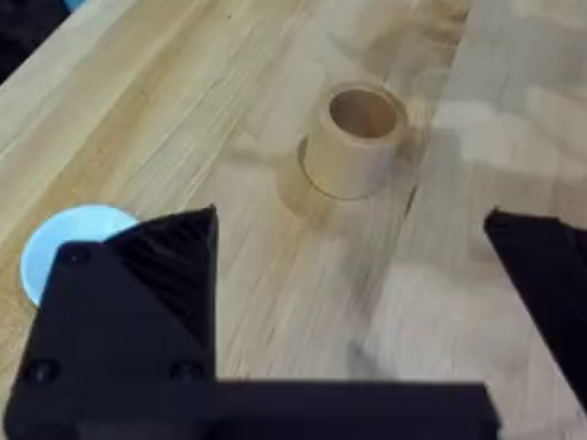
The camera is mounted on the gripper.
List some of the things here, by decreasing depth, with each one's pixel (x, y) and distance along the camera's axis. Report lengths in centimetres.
1. light blue plate: [84, 223], 37.7 cm
2. brown cardboard cylinder: [352, 144], 36.7 cm

